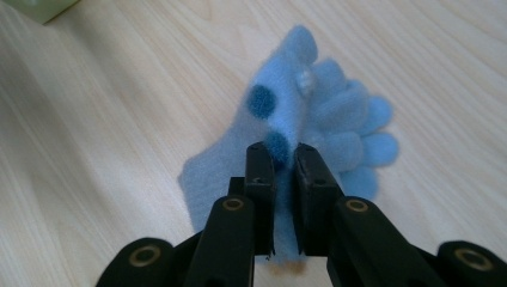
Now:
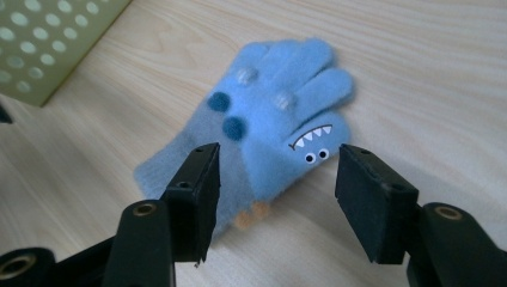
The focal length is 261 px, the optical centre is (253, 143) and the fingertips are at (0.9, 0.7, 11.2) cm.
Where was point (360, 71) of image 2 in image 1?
[404, 136]
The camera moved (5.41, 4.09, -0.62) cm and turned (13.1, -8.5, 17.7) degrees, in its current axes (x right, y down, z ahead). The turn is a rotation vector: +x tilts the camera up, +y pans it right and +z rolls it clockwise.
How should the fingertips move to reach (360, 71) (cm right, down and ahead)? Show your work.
In image 1: (404, 136)
Lens distortion: small
Without the rotation = (404, 136) rotated by (-13.1, 8.5, -17.7) degrees = (459, 141)
Shift in x = 459 - 360 = 99 px
Pixels from centre = 459 - 253 = 206 px
Depth = (focal length * move right - pixels from centre * move ahead) / shift = (261 * 5.41 - 206 * (-0.62)) / 99 = (1412.01 - (-127.72)) / 99 = 1539.73 / 99 = 15.6 cm
Right of the camera = (x - centre x) * depth / focal length = (360 - 253) * 15.6 / 261 = 6.4 cm
Down from the camera = (y - centre y) * depth / focal length = (71 - 143) * 15.6 / 261 = -4.3 cm
From the fingertips = (right, down, depth) - fingertips = (6.4, -4.3, 15.6) - (0.9, 0.7, 11.2) = (5.5, -5.0, 4.4) cm
Between the fingers? no
